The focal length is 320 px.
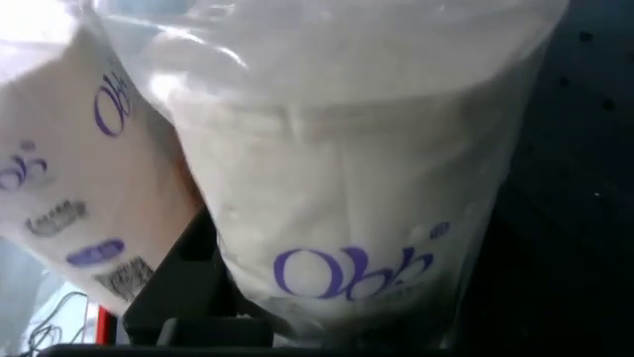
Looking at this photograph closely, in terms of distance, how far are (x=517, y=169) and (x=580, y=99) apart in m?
0.06

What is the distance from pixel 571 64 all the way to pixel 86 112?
24.3cm

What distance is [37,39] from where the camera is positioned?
122mm

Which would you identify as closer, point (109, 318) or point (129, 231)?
point (129, 231)

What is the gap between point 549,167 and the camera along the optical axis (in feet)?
0.67

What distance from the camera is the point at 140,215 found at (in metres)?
0.17

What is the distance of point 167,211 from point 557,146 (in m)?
0.23

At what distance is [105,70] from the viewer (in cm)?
14.5

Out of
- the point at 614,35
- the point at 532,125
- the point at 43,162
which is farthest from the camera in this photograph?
the point at 532,125

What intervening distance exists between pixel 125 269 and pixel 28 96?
9.6 cm

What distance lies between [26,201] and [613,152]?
0.27 m

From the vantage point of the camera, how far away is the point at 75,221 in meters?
0.14

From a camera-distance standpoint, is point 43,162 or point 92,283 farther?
point 92,283

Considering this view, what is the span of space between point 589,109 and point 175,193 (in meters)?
0.24

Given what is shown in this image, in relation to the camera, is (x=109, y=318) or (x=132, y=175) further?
(x=109, y=318)

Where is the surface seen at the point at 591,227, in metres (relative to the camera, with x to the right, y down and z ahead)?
(0.163, 0.026, 0.186)

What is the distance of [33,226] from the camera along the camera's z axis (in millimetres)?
138

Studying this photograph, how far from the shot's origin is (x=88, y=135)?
0.14 m

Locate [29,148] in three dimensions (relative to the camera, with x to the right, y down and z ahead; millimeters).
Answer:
(-101, -13, 119)

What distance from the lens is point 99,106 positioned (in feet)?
0.46

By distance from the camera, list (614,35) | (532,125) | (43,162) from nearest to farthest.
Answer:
(43,162)
(614,35)
(532,125)

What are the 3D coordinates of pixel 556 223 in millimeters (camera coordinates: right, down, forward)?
(159, 26, 209)

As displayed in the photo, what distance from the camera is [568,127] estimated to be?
0.19 metres
